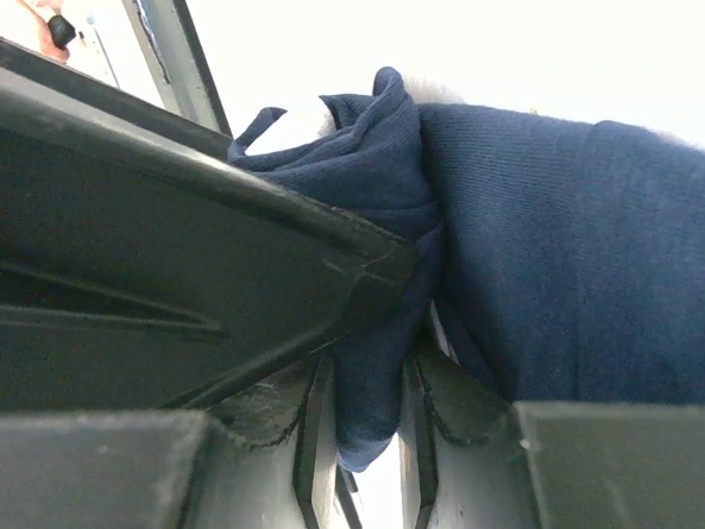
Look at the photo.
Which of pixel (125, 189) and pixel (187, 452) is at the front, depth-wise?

pixel (187, 452)

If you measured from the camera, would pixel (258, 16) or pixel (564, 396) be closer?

pixel (564, 396)

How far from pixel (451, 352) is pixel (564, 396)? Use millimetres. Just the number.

33

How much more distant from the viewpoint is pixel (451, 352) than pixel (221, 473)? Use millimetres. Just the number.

78

